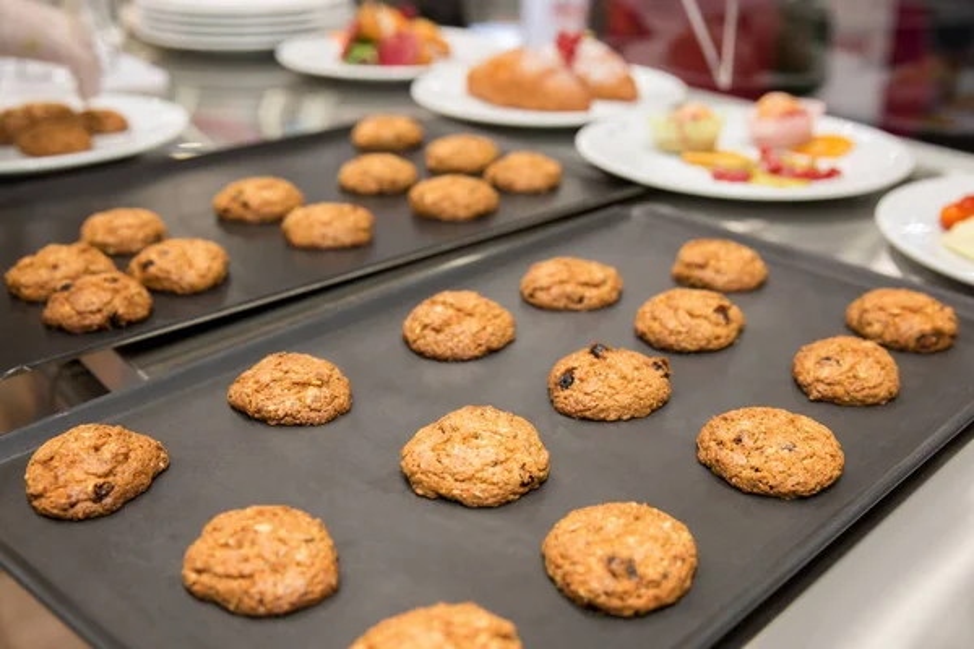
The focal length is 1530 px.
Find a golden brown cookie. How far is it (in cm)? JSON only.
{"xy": [262, 562], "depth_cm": 74.7}
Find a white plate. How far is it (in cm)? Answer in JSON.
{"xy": [685, 177], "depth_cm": 112.0}
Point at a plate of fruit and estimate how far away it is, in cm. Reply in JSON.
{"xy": [747, 151], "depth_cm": 118.0}
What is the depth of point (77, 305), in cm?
90.8
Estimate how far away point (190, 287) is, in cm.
95.4
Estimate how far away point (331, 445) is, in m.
0.837
